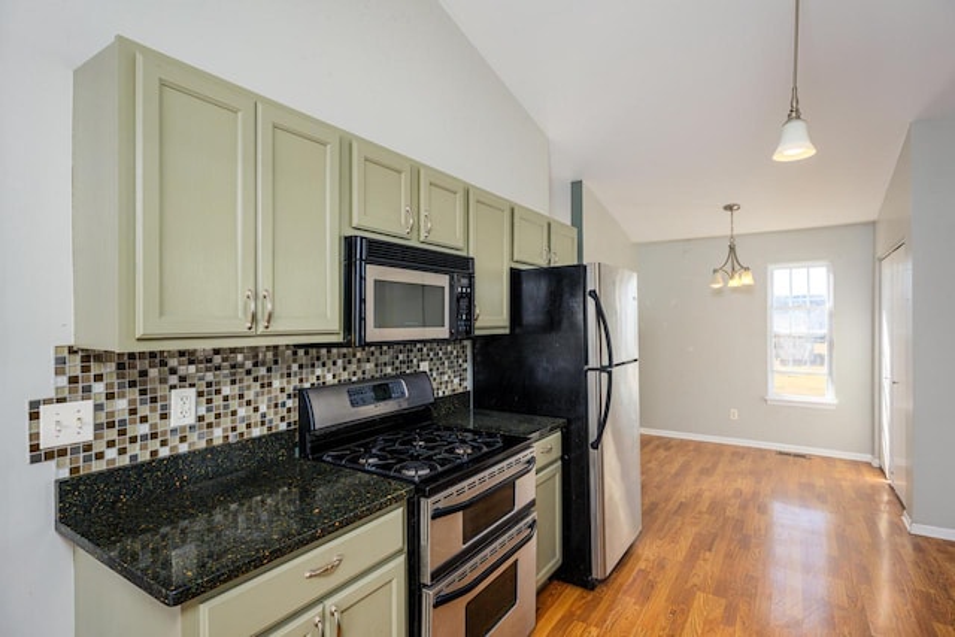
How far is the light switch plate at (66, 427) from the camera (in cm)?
135.7
